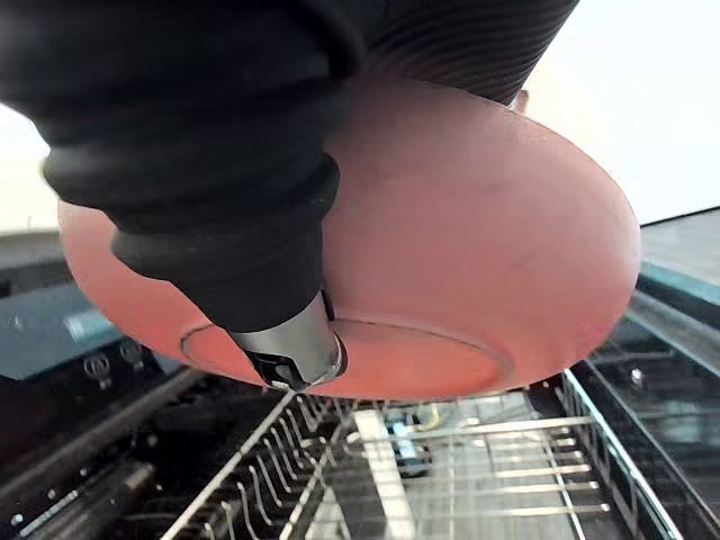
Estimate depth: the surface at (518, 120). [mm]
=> 77
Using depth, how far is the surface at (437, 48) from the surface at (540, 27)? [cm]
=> 2.0
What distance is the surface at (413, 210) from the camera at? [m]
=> 0.081
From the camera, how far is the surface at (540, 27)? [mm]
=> 64
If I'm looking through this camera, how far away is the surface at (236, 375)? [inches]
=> 6.7
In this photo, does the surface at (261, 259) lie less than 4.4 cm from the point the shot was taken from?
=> no
